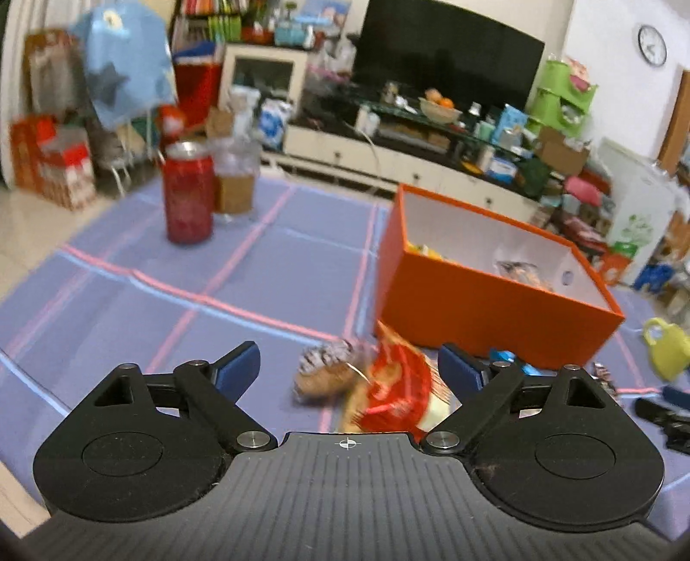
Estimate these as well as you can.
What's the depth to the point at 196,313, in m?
I'd estimate 0.283 m.

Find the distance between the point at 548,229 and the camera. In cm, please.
Looks like 144.4 cm.

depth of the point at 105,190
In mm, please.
It's 1113 mm away.

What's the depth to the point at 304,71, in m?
1.403 m.

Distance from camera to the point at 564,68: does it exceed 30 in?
Yes

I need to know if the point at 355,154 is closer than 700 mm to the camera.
No

